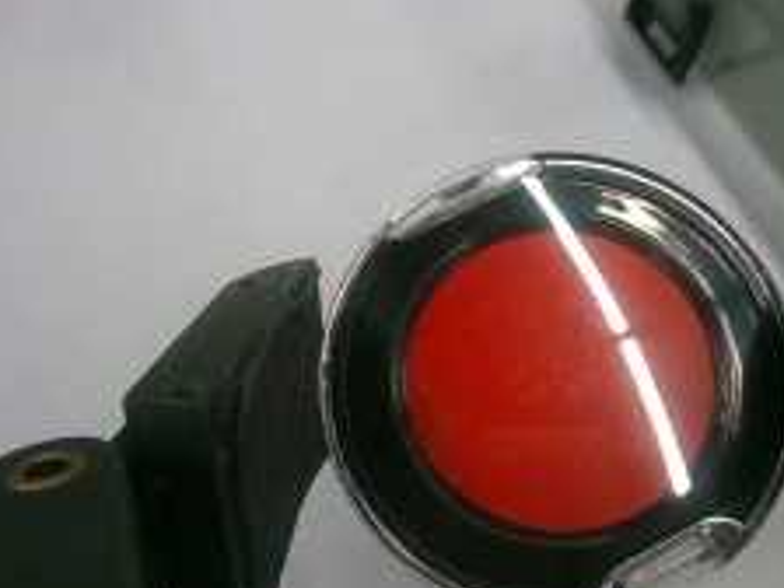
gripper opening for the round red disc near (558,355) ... 3.6 centimetres
